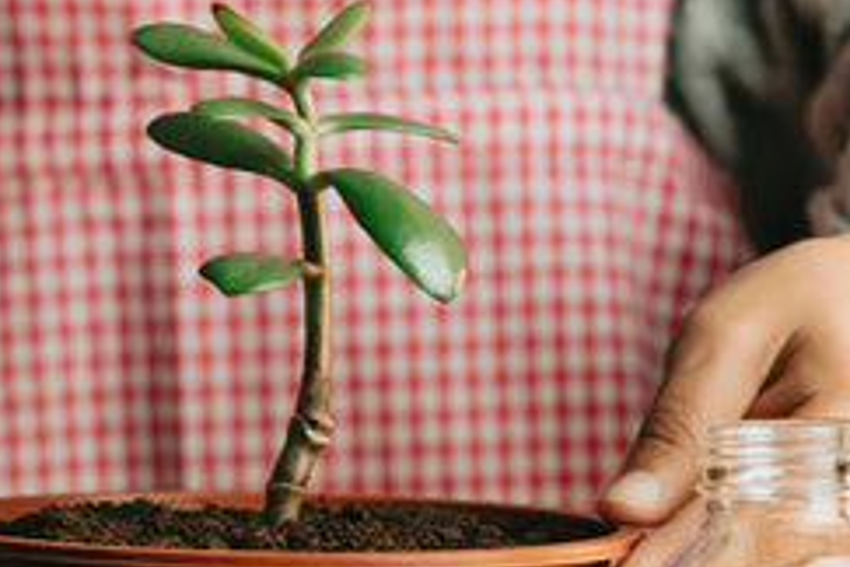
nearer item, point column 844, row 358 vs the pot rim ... The pot rim.
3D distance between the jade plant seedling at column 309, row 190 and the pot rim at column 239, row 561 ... 11.9 cm.
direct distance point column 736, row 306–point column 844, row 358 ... 3.6 cm.
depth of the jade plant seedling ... 97.2 cm.
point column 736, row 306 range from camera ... 105.4 cm.
